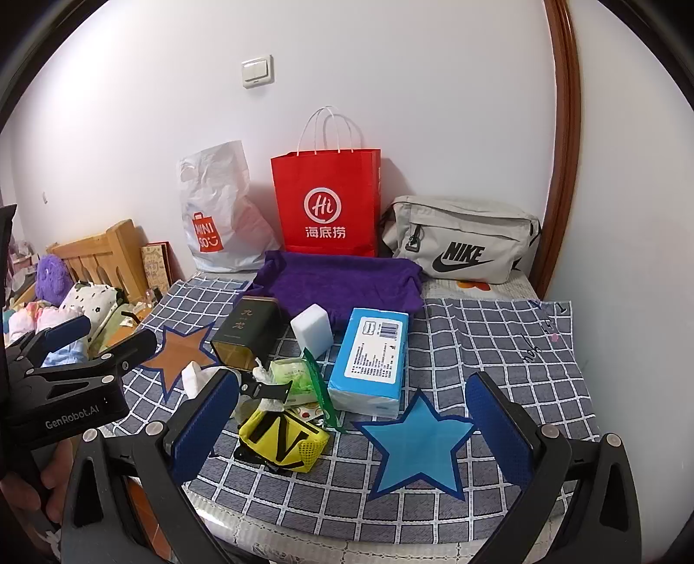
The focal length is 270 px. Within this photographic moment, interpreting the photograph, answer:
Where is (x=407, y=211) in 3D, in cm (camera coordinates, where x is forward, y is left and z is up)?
(56.1, -12.3, 18.5)

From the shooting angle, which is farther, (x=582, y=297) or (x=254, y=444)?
(x=582, y=297)

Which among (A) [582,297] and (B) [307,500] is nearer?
(B) [307,500]

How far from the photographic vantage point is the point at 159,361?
39.9cm

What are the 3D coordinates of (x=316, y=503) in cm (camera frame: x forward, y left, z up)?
(23.3, 4.1, -23.5)

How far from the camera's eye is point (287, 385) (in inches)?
12.40

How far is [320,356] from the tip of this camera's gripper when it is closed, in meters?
0.306

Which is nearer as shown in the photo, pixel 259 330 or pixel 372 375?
pixel 372 375

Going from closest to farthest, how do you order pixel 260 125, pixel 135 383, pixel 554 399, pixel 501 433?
pixel 501 433 → pixel 554 399 → pixel 135 383 → pixel 260 125

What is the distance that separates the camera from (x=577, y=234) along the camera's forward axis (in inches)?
19.18

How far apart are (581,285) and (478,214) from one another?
1.095 feet

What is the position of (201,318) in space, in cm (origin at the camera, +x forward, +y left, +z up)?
(50.3, 31.9, -5.0)

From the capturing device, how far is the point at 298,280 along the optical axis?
0.603 metres

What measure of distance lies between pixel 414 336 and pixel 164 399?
1.445 feet

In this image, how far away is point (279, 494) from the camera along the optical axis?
23.9cm

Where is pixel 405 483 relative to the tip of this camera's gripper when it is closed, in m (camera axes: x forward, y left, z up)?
(0.117, -0.059, -0.179)

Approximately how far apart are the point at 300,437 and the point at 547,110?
34.41 inches

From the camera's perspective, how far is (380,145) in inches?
22.75

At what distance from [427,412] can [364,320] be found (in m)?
0.164

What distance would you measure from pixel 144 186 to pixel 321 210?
0.741 meters

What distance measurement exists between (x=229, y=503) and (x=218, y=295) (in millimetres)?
455

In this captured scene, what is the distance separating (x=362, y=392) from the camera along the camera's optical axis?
0.995ft

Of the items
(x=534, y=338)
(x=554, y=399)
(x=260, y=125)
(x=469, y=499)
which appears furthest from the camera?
(x=260, y=125)

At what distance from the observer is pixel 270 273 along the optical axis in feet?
1.964

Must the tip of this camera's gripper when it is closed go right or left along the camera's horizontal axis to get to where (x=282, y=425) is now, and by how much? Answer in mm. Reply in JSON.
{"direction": "left", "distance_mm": 89}

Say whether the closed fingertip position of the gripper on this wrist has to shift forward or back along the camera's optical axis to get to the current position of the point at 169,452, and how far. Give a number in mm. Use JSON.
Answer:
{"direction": "back", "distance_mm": 74}

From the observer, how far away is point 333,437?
0.303 m
